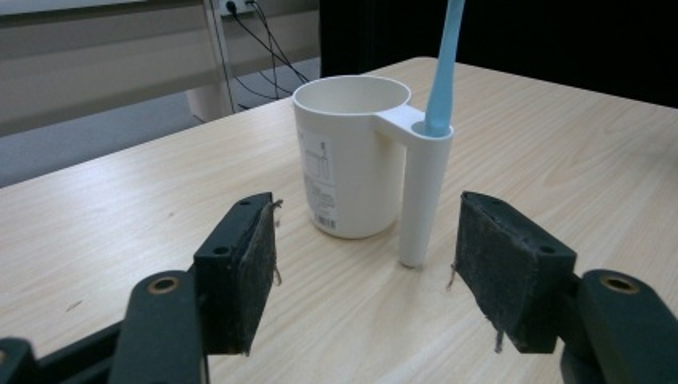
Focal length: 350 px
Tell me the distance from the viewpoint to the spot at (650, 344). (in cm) About 5.0 centimeters
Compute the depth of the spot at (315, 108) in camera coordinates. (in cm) About 24.9 centimeters
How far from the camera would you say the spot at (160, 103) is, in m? About 2.335 meters
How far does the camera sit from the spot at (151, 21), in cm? About 130.5 centimeters
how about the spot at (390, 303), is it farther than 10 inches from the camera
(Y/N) N
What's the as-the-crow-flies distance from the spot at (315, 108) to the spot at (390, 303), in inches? About 5.6 inches
